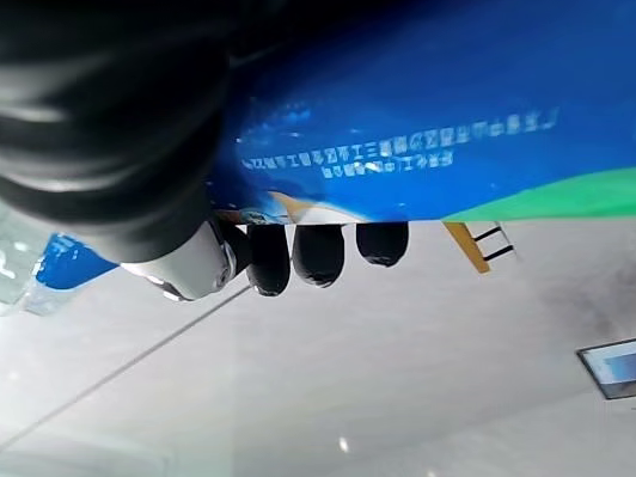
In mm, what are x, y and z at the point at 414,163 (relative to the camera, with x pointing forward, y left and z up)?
(83, -21, 16)

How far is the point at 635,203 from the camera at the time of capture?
7.4cm

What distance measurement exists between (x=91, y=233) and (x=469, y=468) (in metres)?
1.32

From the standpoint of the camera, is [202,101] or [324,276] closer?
[202,101]

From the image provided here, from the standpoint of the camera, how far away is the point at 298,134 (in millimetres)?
90

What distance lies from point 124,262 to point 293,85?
0.181 ft

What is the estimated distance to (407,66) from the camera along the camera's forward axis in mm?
69

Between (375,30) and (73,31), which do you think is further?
(375,30)

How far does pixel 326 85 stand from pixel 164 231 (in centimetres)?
4.6

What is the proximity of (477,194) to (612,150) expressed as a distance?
0.86 inches

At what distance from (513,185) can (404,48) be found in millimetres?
33

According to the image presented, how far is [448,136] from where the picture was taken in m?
0.07

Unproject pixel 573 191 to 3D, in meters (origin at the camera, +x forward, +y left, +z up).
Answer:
(0.072, -0.046, 0.008)

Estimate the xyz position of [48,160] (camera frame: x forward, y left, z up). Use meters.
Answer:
(0.048, 0.036, 0.010)

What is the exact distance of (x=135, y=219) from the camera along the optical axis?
6.4 centimetres

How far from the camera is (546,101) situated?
0.211ft

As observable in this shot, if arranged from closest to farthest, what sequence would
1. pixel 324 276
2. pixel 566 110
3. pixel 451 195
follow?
pixel 566 110
pixel 451 195
pixel 324 276

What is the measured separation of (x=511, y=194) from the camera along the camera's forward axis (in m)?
0.08

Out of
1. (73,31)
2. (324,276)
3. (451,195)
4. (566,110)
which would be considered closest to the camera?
(73,31)

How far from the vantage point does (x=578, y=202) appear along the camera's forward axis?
0.244ft

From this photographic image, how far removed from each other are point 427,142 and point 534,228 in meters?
0.70

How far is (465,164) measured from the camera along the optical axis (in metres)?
0.08
